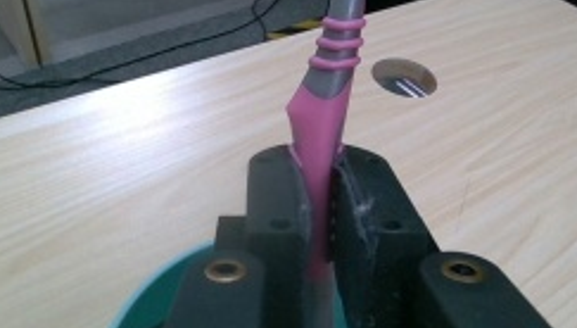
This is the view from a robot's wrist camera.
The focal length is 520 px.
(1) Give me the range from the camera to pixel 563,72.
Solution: 0.430 m.
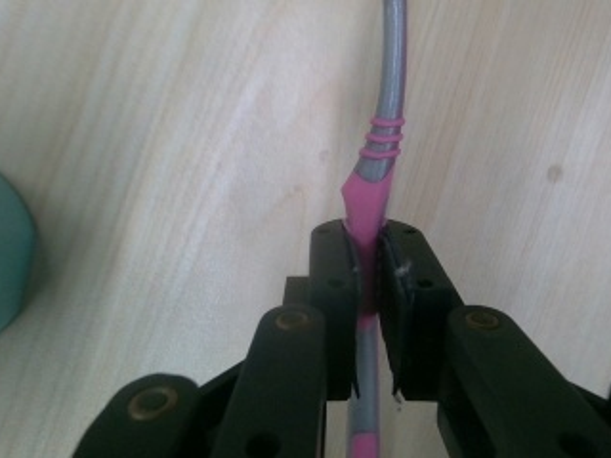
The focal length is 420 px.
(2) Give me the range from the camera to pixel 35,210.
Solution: 0.145 m.
